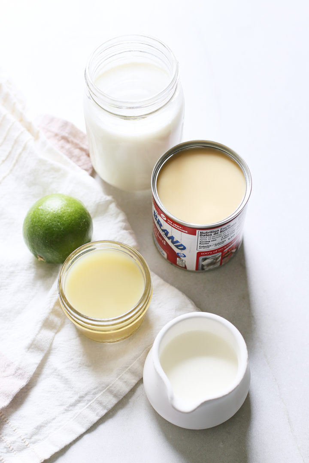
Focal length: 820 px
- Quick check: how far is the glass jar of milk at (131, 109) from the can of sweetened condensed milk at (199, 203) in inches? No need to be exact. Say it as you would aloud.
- three inches
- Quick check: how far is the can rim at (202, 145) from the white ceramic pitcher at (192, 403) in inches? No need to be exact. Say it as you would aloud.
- eight inches
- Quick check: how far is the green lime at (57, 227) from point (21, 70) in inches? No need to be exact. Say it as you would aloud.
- eight inches
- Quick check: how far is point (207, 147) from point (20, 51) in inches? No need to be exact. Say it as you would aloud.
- nine inches
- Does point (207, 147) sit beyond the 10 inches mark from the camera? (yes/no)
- yes
